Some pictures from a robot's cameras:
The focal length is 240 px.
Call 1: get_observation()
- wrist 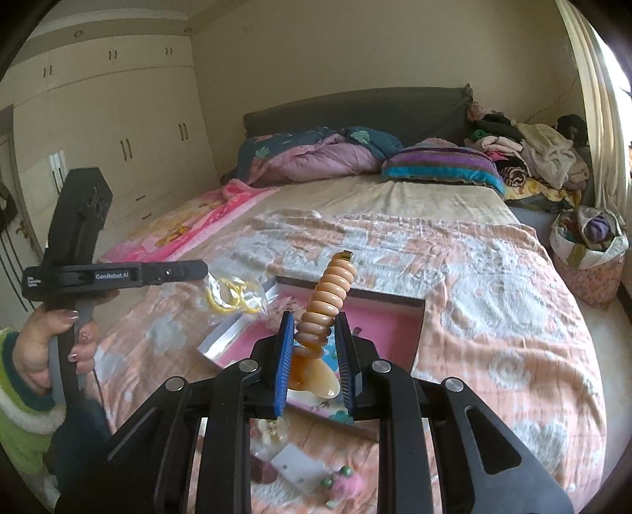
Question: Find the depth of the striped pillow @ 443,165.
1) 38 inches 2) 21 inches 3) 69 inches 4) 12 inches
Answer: 1

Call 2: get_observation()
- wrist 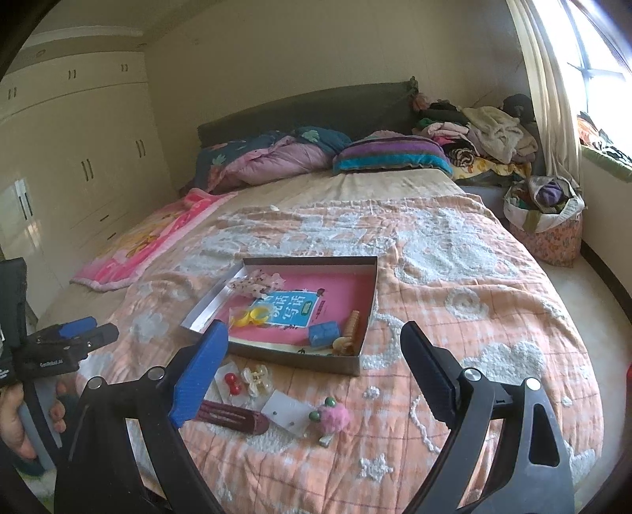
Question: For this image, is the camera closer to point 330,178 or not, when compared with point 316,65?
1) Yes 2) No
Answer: 1

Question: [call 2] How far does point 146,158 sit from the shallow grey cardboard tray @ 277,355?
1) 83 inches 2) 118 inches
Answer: 2

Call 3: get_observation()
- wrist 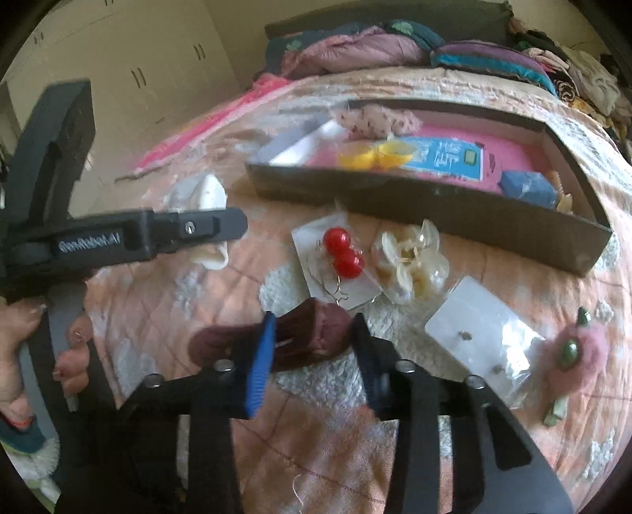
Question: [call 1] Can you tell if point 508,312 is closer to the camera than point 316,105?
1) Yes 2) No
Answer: 1

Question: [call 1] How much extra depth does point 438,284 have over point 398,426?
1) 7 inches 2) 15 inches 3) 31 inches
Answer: 2

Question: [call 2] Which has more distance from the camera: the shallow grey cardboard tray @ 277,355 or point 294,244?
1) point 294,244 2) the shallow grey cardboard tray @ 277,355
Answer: 1

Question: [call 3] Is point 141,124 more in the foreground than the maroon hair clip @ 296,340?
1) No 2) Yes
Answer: 1

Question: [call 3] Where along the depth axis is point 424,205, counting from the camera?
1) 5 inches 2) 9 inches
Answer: 1

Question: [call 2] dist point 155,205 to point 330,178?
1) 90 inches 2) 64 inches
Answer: 1

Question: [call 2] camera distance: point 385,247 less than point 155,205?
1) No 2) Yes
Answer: 2

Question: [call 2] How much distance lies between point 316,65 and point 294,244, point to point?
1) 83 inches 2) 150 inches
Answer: 1

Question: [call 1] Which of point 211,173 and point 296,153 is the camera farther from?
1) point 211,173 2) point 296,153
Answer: 1

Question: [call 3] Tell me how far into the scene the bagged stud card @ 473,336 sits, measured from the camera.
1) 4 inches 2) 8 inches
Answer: 1

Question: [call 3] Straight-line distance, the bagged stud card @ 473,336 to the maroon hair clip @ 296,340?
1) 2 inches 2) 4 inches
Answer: 2

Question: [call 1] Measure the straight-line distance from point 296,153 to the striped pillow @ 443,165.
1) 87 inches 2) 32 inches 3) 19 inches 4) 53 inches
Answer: 2

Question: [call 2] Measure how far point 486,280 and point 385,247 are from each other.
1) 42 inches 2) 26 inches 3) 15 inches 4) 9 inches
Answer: 4

